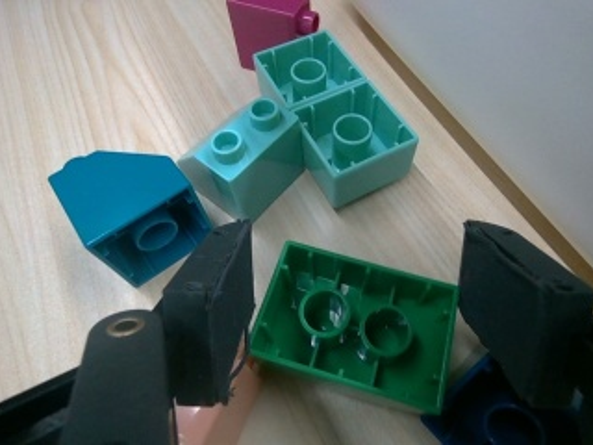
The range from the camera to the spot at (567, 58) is 9.3 centimetres.
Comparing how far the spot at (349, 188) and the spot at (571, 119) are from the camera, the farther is the spot at (349, 188).
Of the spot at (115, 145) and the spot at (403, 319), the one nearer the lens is the spot at (403, 319).
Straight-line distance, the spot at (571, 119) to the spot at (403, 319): 6.8 centimetres.
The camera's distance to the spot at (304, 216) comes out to 14.3 centimetres.
